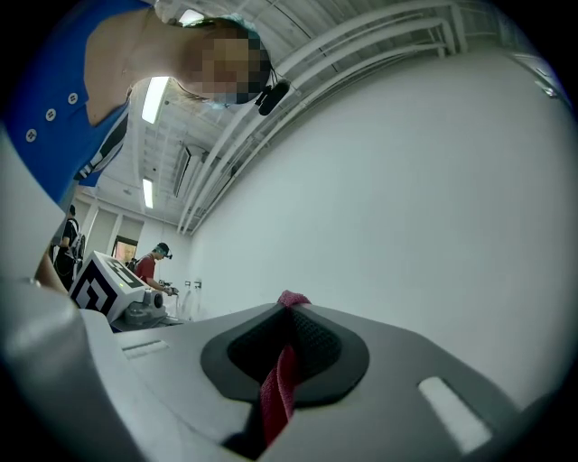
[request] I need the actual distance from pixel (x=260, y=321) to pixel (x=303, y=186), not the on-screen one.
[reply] 92 cm
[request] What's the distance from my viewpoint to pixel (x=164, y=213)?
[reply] 306 cm
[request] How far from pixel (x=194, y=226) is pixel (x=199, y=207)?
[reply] 124 cm
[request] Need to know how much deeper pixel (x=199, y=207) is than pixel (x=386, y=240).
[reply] 212 cm
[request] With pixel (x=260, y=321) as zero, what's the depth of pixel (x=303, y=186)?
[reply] 82 cm
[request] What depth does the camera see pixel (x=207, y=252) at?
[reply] 207 cm
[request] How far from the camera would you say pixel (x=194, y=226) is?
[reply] 350 cm
